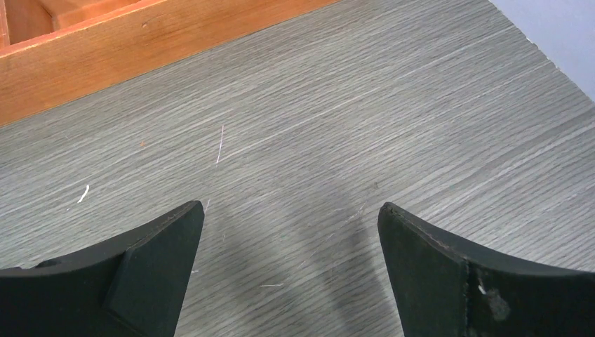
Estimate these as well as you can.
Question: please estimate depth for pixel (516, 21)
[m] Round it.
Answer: 0.23 m

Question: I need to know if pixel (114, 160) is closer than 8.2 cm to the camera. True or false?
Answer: False

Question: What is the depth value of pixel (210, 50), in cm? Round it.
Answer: 23 cm

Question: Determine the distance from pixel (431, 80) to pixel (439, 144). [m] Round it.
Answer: 0.05 m

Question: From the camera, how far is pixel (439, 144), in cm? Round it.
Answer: 20 cm

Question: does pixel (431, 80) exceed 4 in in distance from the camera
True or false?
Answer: True

